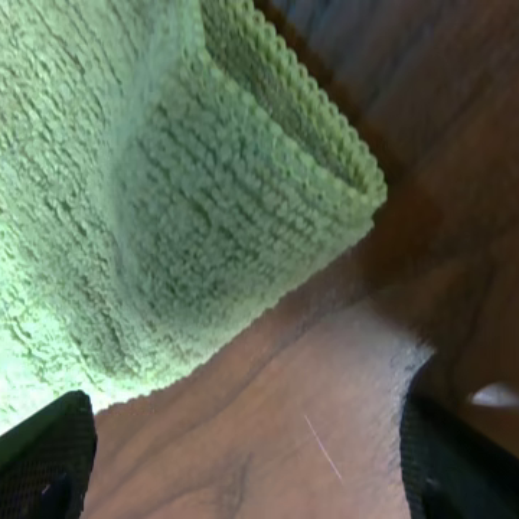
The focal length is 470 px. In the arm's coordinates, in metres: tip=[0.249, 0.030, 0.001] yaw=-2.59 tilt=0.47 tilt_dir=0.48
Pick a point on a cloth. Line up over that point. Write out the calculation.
Cloth: at (131, 180)
Spot straight below the gripper: (274, 386)
Gap right in the image ≈ -0.026 m
Gap up in the image ≈ 0.048 m
Image right, in the arm's axes = (cos(yaw), sin(yaw)) = (cos(-2.59), sin(-2.59)) = (-0.852, -0.524)
Image up, in the arm's axes = (-sin(yaw), cos(yaw)) = (0.524, -0.852)
Move = gap right × image right + gap up × image up = -0.026 × (-0.852, -0.524) + 0.048 × (0.524, -0.852) = (0.047, -0.027) m
New position = tip + move = (0.249, 0.030) + (0.047, -0.027) = (0.296, 0.003) m
Length of the move = √(0.047² + (-0.027)²) = 0.054 m
Lined up already (within 0.02 m)? 0.054 ≥ 0.02, so no
